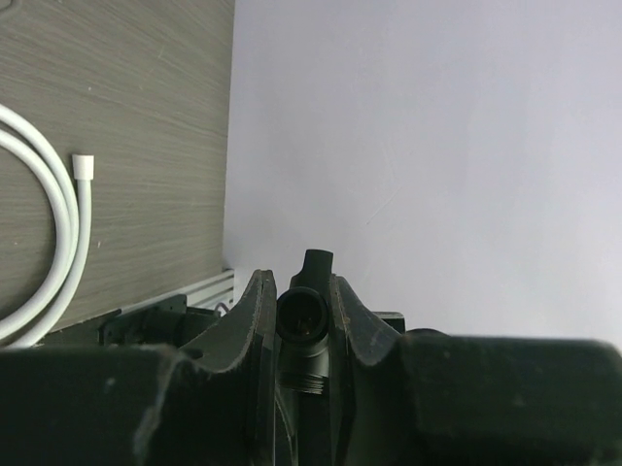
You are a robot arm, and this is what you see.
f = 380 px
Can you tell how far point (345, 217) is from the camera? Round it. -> I'd say 81 cm.
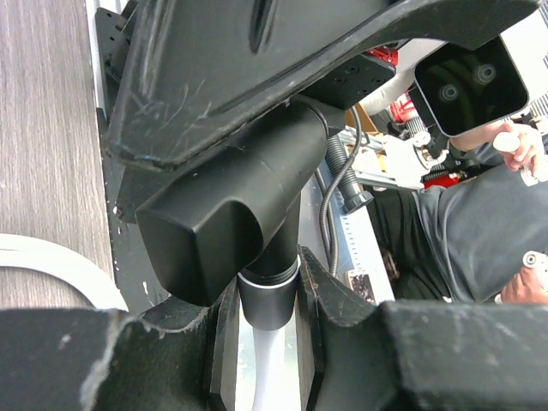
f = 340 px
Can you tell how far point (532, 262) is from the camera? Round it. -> I'd say 80 cm.
